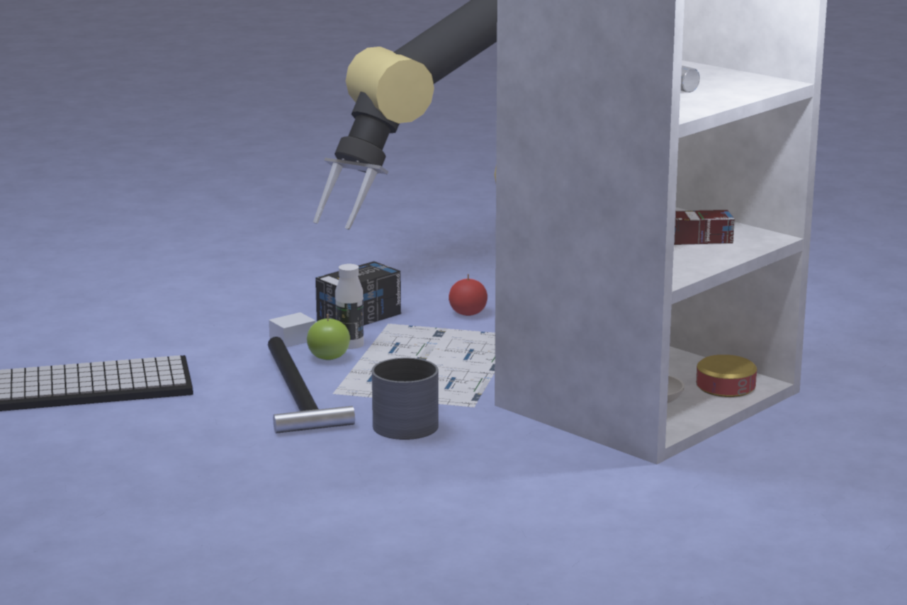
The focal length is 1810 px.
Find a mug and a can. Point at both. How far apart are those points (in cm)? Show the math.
Mug: at (404, 398), depth ≈ 243.9 cm
Can: at (726, 375), depth ≈ 254.2 cm
Offset across the image ≈ 45.0 cm
Depth offset = 254.2 - 243.9 = 10.3 cm
Distance = sqrt(offset across the image^2 + depth offset^2) = sqrt(45.0^2 + 10.3^2) = 46.2 cm
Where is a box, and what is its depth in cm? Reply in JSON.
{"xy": [374, 292], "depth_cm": 287.1}
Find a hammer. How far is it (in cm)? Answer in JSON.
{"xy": [303, 398], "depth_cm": 253.3}
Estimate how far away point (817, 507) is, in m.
2.27
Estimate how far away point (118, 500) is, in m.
2.29
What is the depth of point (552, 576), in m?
2.10
